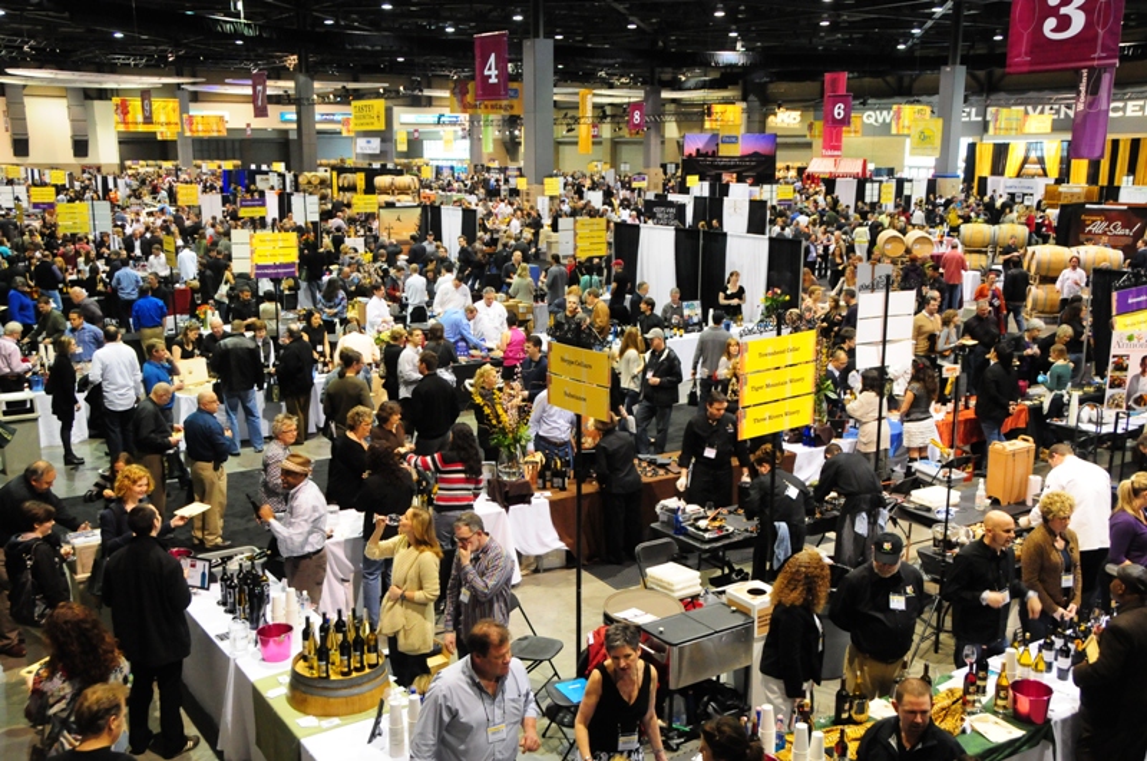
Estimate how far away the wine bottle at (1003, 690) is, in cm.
704.0
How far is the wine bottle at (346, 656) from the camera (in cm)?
726.4
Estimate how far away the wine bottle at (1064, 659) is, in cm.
733.6
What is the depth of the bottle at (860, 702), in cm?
680.0
